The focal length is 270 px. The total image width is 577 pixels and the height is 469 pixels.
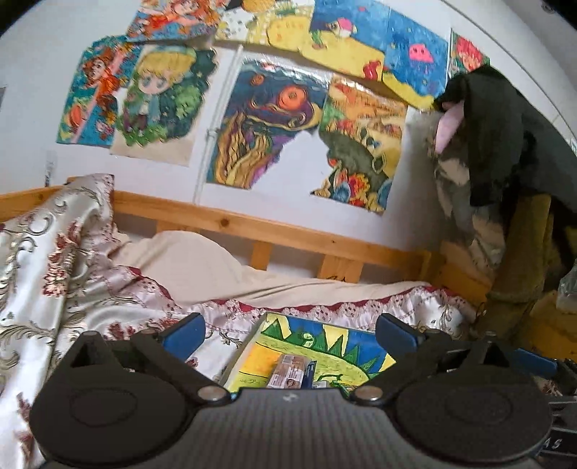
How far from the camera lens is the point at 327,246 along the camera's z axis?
69.9 cm

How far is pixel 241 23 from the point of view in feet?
1.786

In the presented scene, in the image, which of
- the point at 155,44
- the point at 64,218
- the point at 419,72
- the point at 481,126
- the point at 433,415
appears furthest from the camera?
the point at 419,72

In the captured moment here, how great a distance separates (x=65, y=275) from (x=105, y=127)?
19.80 inches

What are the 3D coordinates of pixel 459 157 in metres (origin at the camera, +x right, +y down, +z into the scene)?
(0.417, -0.230, 0.540)

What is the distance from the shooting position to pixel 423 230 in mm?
794

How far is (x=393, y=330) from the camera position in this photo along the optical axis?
0.381 ft

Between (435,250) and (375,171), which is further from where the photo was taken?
(435,250)

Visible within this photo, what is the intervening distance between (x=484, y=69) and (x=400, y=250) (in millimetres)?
597

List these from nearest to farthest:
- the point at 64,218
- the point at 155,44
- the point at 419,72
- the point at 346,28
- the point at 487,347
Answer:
the point at 487,347, the point at 64,218, the point at 155,44, the point at 346,28, the point at 419,72

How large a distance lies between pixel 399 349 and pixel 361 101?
75.4cm

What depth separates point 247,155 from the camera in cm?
67.1

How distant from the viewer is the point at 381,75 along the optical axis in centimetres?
64.4

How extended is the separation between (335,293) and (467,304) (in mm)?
333

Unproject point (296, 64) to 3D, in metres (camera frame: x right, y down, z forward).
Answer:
(0.014, -0.522, 0.618)

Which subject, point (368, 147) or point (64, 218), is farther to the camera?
point (368, 147)

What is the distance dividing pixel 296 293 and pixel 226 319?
0.179 meters

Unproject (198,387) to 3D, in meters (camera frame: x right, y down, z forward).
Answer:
(-0.024, 0.036, 0.061)

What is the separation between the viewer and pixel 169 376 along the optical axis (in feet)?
0.213

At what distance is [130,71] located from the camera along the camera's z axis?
0.543 metres

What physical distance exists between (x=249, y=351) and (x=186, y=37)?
821 mm

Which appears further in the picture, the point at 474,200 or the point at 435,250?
the point at 435,250

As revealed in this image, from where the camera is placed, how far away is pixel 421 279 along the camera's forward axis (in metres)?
0.746
